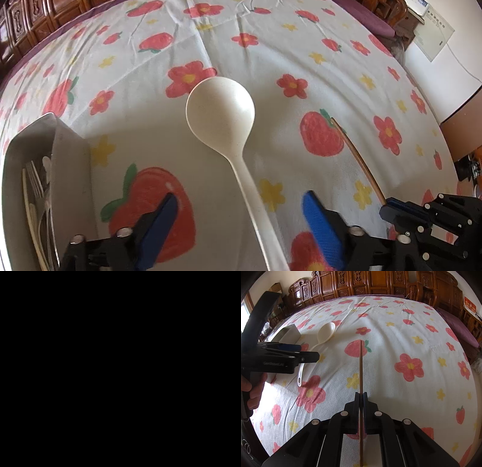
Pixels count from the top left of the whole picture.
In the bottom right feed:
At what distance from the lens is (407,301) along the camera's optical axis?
0.328 metres

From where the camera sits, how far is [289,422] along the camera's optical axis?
0.116m

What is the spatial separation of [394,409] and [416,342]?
15.1 cm

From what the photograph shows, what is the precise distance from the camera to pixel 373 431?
6.5 centimetres

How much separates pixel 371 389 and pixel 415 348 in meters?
0.123

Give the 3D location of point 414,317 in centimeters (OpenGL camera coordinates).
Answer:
(17.9, 18.4, -23.0)

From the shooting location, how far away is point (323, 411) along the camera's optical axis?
124 millimetres

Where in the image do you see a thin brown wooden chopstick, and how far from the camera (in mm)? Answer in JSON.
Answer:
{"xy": [360, 367], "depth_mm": 153}

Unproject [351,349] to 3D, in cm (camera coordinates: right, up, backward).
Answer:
(-1.9, 4.5, -17.9)

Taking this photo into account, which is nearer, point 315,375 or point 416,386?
point 416,386

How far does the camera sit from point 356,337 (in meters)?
0.197

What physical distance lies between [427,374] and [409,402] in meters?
0.064

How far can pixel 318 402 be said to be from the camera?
0.434 feet

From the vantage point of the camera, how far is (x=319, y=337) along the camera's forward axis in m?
0.203

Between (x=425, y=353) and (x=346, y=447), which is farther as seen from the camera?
(x=425, y=353)

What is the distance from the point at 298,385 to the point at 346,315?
0.857 feet

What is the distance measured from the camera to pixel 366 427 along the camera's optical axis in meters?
0.068

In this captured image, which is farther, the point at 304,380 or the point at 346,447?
the point at 304,380
